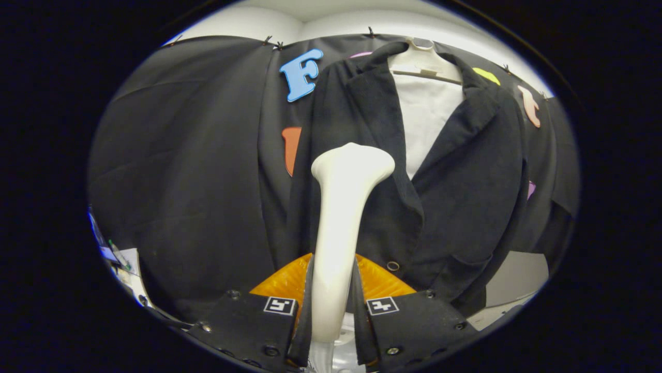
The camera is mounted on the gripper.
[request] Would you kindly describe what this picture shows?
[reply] A gripper holds a smooth white object with a wide head in front of a dark jacket hanging against a black curtain decorated with colourful letters.
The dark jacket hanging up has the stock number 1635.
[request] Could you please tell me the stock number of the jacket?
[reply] The jacket's stock number is 1635.
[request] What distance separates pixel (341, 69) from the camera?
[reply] 8.4 inches
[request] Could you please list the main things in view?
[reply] Dark jacket, hanger, white handheld object, gripper, black curtain, colourful letters
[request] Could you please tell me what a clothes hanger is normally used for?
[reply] It is normally used for hanging up clothes so they keep their shape.
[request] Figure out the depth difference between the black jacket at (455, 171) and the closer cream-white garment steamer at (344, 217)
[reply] 1.7 inches
